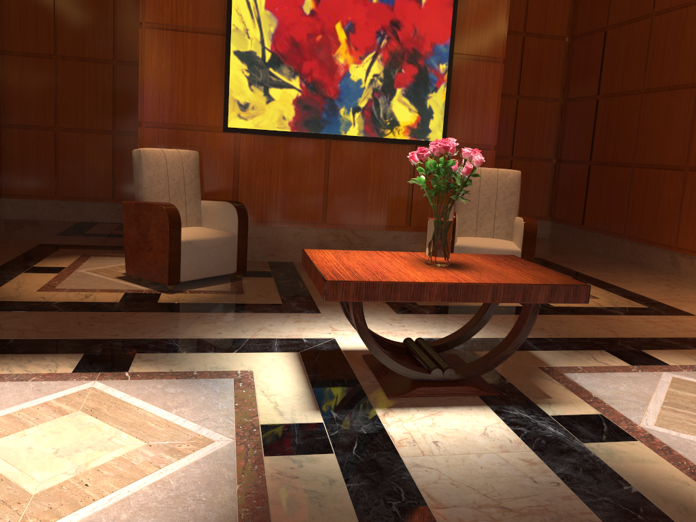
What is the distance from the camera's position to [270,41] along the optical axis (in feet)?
16.6

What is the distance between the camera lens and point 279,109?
5170mm

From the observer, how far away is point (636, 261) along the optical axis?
6.64m

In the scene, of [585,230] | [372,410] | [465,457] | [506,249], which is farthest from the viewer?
[585,230]

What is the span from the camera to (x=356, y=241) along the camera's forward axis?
5.59 metres

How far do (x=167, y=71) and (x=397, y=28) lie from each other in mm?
1998

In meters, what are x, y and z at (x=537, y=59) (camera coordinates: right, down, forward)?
(2.50, -2.34, 7.93)

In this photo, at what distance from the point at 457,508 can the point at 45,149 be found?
21.7 ft

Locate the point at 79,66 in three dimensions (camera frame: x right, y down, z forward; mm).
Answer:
(-3062, -1936, 6860)

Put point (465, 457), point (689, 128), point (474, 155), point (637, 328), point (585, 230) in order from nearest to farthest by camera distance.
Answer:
point (465, 457), point (474, 155), point (637, 328), point (689, 128), point (585, 230)

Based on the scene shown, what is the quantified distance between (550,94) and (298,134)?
14.2ft

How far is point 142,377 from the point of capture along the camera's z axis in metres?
2.65

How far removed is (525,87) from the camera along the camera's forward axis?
313 inches

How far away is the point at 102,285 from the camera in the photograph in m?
4.21

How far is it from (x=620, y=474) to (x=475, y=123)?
4.00m

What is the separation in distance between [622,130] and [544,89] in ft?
4.80

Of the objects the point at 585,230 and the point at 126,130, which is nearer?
the point at 126,130

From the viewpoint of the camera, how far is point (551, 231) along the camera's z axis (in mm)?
8370

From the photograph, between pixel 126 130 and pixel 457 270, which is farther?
pixel 126 130

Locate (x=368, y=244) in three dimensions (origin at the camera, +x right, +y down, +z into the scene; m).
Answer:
(0.19, 0.07, 5.62)

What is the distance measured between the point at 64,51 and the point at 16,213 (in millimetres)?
1944

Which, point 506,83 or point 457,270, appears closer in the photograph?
point 457,270

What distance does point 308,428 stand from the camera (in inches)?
89.4
